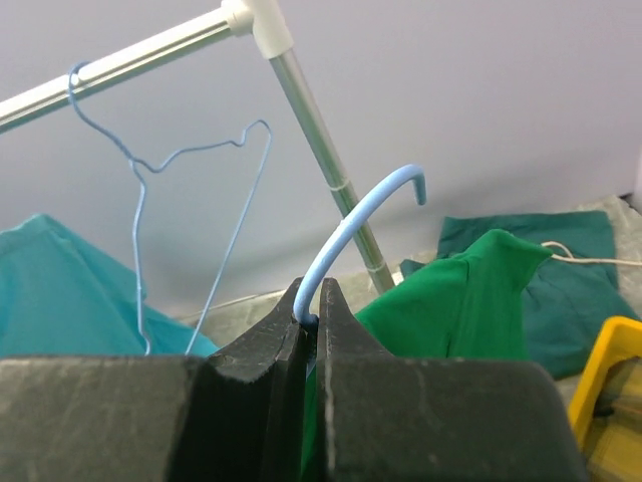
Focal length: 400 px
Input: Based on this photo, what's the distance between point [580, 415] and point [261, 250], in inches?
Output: roughly 23.2 in
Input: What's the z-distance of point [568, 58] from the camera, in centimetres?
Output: roughly 57.8 cm
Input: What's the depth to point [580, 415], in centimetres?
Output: roughly 45.3 cm
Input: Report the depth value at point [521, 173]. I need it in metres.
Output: roughly 0.704 m
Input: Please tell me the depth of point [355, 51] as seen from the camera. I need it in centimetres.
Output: roughly 56.6 cm
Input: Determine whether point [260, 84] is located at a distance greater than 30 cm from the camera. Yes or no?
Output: yes
